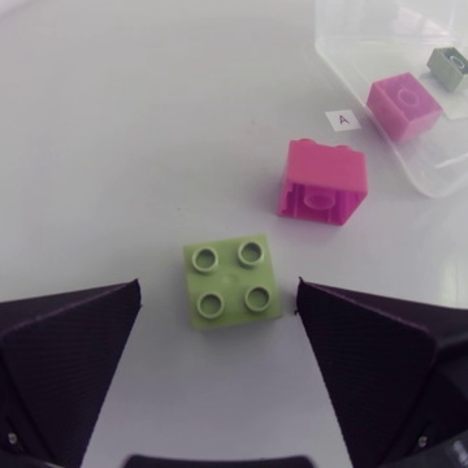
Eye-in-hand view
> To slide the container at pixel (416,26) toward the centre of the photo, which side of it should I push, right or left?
Right.
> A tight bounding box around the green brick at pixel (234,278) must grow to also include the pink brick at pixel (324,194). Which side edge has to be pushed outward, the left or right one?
Right.
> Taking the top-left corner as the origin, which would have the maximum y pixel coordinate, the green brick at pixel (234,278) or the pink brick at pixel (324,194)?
The green brick.
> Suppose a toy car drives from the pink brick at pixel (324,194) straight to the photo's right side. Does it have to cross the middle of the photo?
No.
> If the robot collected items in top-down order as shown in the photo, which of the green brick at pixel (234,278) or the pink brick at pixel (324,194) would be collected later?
The green brick.
